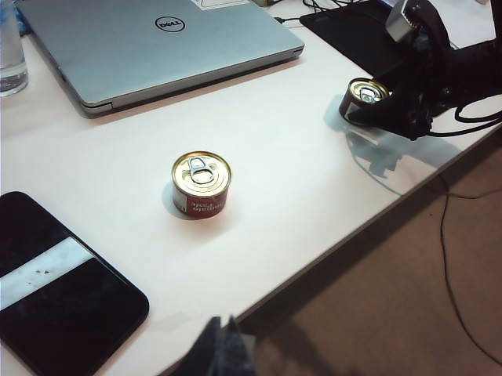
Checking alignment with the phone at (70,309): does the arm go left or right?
Left, judging by the image.

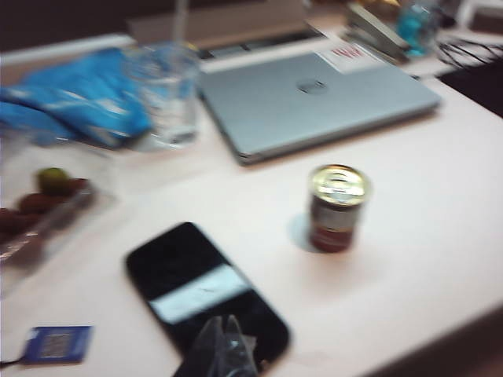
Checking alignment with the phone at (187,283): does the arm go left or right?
Left, judging by the image.

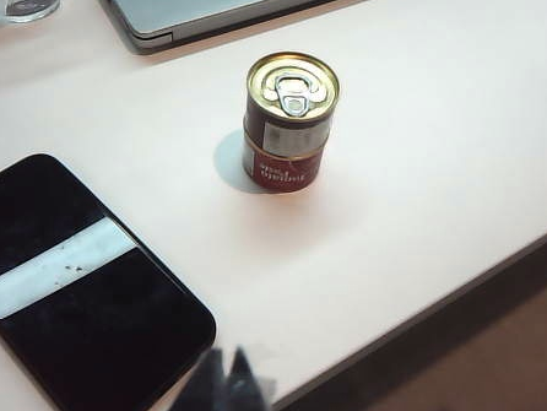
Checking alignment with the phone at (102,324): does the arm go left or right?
Left, judging by the image.

